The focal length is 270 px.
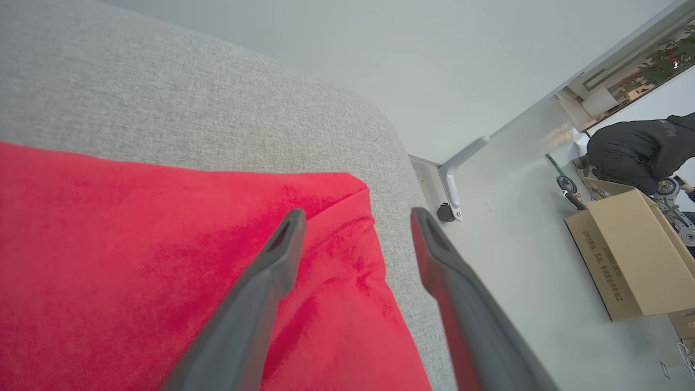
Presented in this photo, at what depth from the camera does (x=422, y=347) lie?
0.607 ft

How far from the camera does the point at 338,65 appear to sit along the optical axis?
0.585 m

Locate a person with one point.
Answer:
[635,157]

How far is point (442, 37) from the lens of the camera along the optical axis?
0.562 metres

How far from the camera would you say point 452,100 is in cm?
72.5

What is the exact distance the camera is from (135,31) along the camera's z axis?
0.616 feet

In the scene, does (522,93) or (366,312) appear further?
(522,93)

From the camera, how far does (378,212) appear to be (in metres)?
0.225

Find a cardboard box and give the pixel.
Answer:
(624,255)

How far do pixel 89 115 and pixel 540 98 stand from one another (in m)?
0.966

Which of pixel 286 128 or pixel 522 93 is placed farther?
pixel 522 93

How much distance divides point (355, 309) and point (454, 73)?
669mm

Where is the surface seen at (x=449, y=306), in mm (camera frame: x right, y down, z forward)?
(29, 32, 75)

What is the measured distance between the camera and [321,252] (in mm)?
143

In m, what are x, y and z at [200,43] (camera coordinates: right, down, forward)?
(-0.120, -0.125, 0.216)

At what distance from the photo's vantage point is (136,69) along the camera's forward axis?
0.171m

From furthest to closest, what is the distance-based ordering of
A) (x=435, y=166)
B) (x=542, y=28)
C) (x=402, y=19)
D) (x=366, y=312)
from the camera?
(x=435, y=166)
(x=542, y=28)
(x=402, y=19)
(x=366, y=312)

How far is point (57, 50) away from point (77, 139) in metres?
0.070

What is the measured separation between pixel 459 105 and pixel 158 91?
744mm
